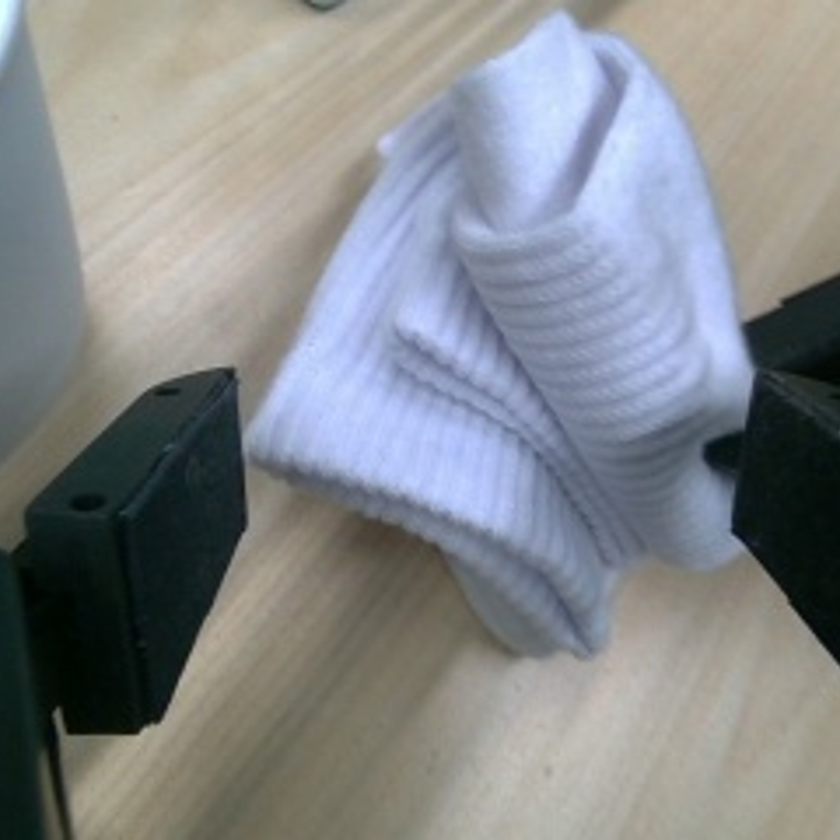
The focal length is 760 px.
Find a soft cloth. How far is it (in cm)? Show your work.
Location: (509, 386)
Edges: (422, 535), (696, 158)
Size in the image = sqrt((696 - 422)**2 + (535 - 158)**2) = 466 px
Actual size ~ 6.5 cm
Distance from the camera = focal length * actual size / size in the image = 760 * 6.5 / 466 = 10.6 cm
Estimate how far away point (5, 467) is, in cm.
12.7
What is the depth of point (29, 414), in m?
0.12
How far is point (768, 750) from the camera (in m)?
0.15
